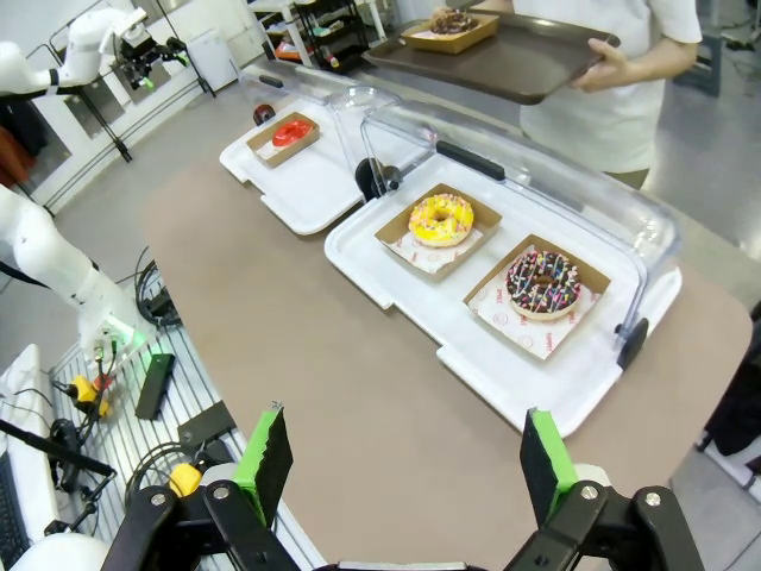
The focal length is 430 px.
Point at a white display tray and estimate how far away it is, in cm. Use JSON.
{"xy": [566, 386], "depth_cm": 44.7}
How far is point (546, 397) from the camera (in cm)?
44.5
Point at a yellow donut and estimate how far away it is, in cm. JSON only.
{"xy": [442, 219], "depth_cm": 62.3}
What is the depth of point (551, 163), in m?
0.41
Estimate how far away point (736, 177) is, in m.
1.57
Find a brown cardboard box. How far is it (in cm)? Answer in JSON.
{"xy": [453, 44], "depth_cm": 62.2}
